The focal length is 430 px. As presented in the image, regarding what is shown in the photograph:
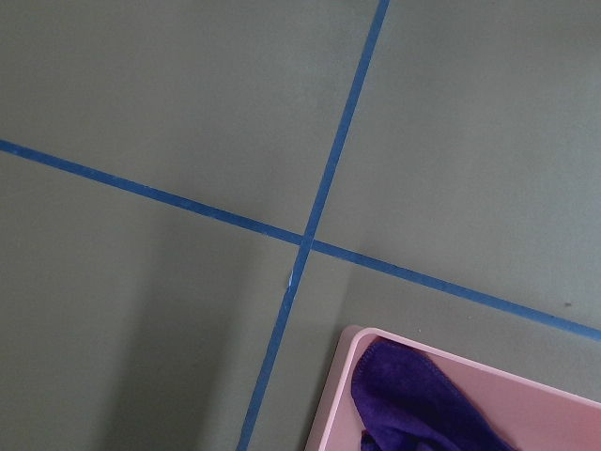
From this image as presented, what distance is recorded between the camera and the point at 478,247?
42.5 centimetres

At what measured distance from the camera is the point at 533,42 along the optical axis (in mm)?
448

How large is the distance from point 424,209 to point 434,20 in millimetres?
197

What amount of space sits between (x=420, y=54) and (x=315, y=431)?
1.206ft

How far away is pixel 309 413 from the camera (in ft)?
1.317

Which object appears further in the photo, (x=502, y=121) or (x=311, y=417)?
(x=502, y=121)

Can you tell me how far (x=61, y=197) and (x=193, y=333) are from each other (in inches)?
7.01

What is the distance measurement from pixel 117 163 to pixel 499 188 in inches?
14.66

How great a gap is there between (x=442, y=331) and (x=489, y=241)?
3.92 inches

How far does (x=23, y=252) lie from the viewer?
1.317ft

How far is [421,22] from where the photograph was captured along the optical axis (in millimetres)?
444

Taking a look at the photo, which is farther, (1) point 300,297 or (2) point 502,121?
(2) point 502,121

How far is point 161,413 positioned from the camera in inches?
15.53

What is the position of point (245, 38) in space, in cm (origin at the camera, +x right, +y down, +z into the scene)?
(-5.6, -18.4, 43.2)

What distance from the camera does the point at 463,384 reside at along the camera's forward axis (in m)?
0.408

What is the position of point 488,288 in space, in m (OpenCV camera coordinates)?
(0.181, 0.063, 0.421)

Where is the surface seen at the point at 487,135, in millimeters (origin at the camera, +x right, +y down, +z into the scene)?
(187, -89, 436)

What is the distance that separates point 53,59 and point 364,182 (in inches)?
12.83

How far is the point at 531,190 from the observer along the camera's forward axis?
1.421 feet

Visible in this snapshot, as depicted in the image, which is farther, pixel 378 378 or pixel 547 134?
pixel 547 134

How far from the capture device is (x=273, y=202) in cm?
41.8
